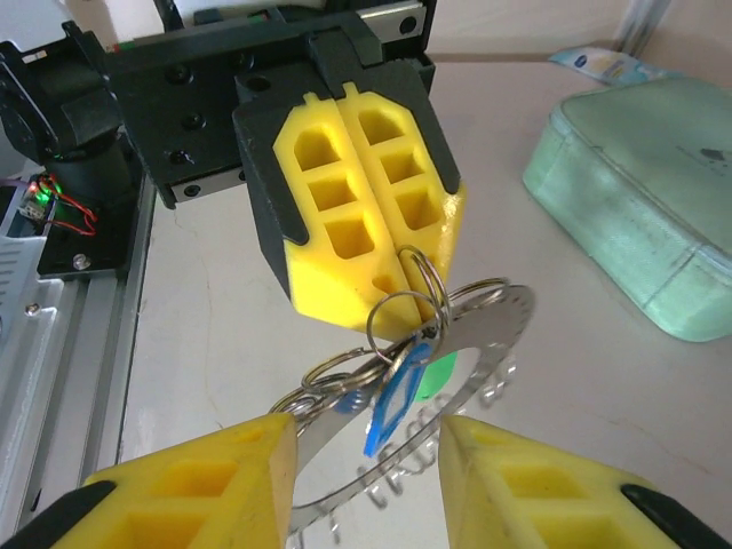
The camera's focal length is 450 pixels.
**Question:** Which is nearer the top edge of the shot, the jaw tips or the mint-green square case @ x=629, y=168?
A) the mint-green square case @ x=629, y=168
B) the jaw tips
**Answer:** A

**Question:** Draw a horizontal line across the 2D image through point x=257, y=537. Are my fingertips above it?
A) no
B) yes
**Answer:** B

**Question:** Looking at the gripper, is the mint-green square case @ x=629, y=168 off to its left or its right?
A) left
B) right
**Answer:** B

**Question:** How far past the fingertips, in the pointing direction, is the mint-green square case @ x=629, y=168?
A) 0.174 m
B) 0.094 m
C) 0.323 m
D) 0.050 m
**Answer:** C

